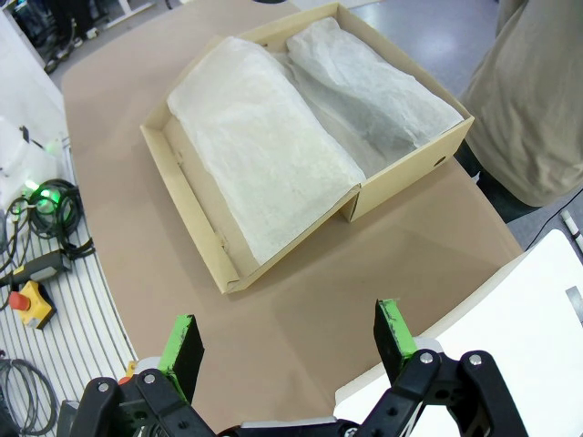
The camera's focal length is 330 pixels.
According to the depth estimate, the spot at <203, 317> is 439mm from the camera.
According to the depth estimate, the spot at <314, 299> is 441mm from the camera.
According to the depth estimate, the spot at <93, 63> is 660mm from the camera.
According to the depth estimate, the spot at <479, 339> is 285mm from the camera.
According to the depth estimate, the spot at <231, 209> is 460mm from the camera.
